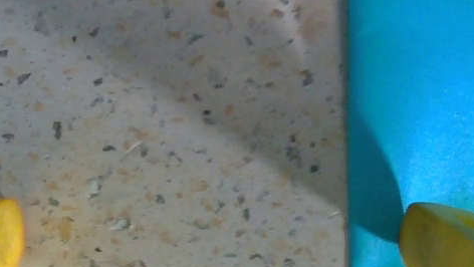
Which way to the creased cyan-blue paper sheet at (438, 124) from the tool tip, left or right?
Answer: right
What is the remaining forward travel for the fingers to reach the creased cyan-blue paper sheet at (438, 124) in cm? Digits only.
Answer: 0.8
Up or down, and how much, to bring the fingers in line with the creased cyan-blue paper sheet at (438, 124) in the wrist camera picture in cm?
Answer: up 2.3
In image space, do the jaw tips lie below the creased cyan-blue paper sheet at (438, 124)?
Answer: yes
